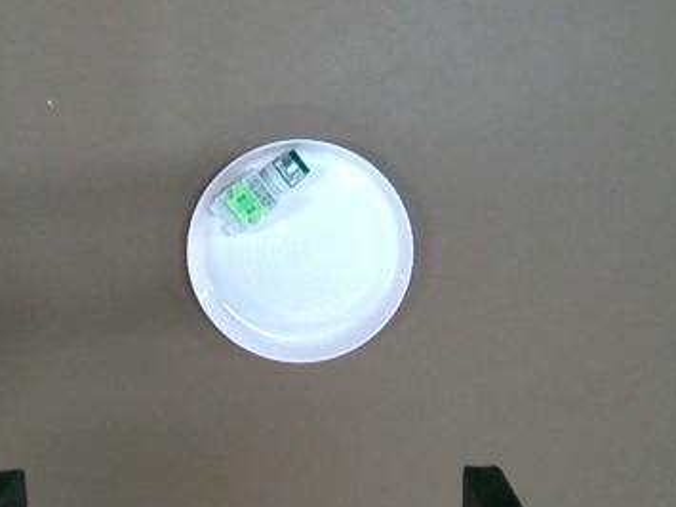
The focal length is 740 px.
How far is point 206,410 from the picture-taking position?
639 millimetres

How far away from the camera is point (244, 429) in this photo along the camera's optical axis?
644 millimetres

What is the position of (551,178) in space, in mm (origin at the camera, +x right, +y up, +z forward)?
(176, 63, 619)

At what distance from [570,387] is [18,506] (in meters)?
0.576

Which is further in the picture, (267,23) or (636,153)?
(636,153)

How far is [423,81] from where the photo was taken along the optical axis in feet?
1.960

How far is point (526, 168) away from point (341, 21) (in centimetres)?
19.4

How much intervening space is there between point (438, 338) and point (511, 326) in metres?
0.062

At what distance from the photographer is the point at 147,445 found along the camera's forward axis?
0.641m

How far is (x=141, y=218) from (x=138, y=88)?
0.349 ft

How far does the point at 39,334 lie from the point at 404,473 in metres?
0.338

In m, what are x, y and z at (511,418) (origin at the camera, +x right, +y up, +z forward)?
(0.149, -0.142, 0.657)

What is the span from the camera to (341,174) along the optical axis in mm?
602

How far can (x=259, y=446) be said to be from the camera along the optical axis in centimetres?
64.8

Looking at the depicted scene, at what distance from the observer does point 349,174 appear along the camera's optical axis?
0.601 metres

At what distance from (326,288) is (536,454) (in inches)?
9.33

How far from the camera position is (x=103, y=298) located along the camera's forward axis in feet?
2.017

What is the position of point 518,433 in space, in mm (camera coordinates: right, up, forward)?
(156, -156, 660)

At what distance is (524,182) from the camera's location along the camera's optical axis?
24.33 inches

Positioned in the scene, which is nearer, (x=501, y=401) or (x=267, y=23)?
(x=267, y=23)
